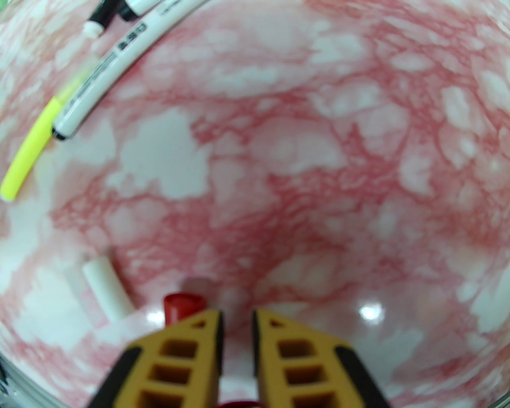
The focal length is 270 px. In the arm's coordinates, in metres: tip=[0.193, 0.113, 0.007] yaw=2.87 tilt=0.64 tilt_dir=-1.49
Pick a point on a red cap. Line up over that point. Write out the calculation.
Red cap: pixel (183, 304)
Spot straight below the gripper: (251, 315)
Gap right in the image ~ -0.024 m
Gap up in the image ~ 0.006 m
Image right, in the arm's axes = (cos(yaw), sin(yaw)) = (cos(2.87), sin(2.87)) = (-0.963, 0.268)
Image up, in the arm's axes = (-sin(yaw), cos(yaw)) = (-0.268, -0.963)
Move = gap right * image right + gap up * image up = -0.024 * (-0.963, 0.268) + 0.006 * (-0.268, -0.963) = (0.022, -0.012) m
Target = tip + move = (0.193, 0.113) + (0.022, -0.012) = (0.215, 0.101) m
Distance to move = sqrt(0.022**2 + (-0.012)**2) = 0.025 m
Lined up before moving (within 0.02 m)? 0.025 >= 0.02, so no
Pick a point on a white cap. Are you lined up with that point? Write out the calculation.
White cap: pixel (107, 288)
Spot straight below the gripper: (251, 315)
Gap right in the image ~ -0.064 m
Gap up in the image ~ 0.007 m
Image right, in the arm's axes = (cos(yaw), sin(yaw)) = (cos(2.87), sin(2.87)) = (-0.963, 0.268)
Image up, in the arm's axes = (-sin(yaw), cos(yaw)) = (-0.268, -0.963)
Move = gap right * image right + gap up * image up = -0.064 * (-0.963, 0.268) + 0.007 * (-0.268, -0.963) = (0.060, -0.024) m
Target = tip + move = (0.193, 0.113) + (0.060, -0.024) = (0.253, 0.089) m
Distance to move = sqrt(0.060**2 + (-0.024)**2) = 0.065 m
Lined up (within 0.02 m)? 0.065 >= 0.02, so no
